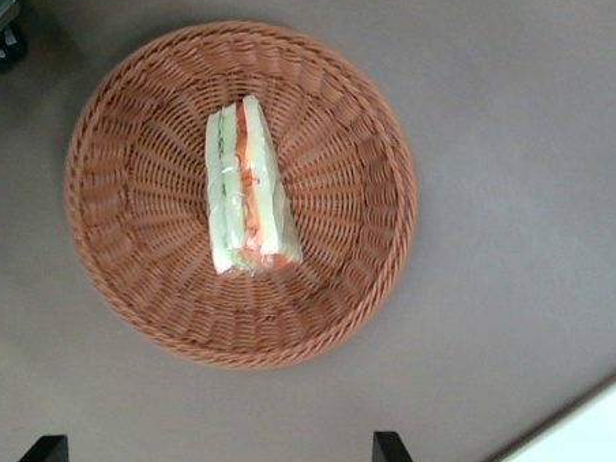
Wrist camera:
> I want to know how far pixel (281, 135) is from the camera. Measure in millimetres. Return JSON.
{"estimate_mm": 463}
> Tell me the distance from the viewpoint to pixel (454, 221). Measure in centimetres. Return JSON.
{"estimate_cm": 48.9}
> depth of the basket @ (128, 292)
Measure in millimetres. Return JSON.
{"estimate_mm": 469}
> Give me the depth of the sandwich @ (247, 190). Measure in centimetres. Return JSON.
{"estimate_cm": 39.0}
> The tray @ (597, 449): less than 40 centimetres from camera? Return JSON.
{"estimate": false}
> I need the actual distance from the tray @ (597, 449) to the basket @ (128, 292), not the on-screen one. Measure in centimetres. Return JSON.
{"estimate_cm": 48.8}
